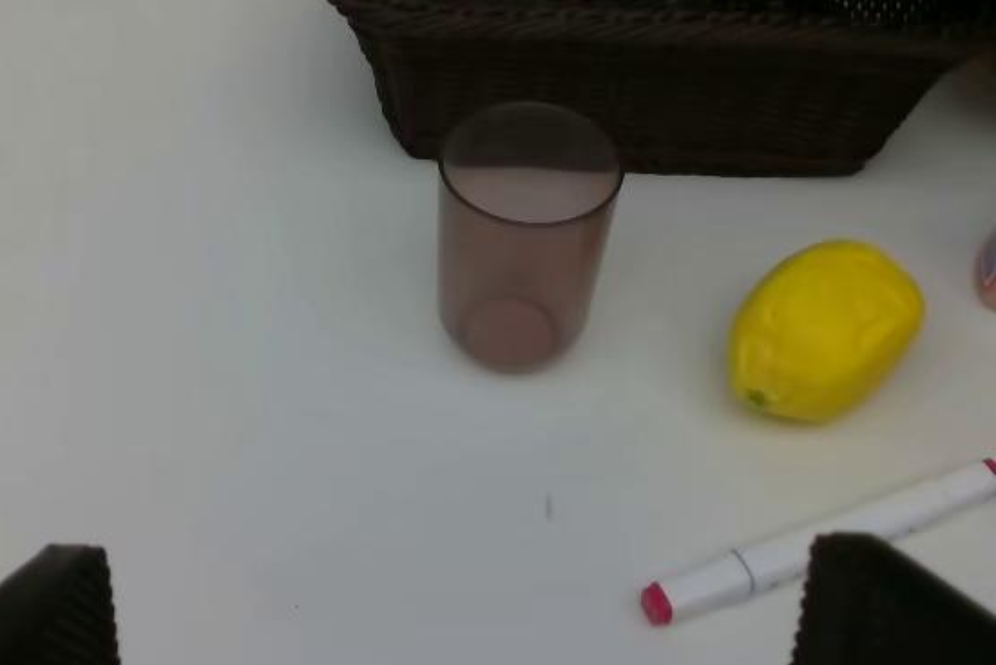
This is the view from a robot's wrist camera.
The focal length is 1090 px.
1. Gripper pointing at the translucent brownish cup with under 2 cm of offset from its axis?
no
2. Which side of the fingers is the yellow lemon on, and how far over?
right: 14.3 cm
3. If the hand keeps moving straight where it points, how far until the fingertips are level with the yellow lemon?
approx. 26.7 cm
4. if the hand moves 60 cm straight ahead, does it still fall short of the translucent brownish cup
no
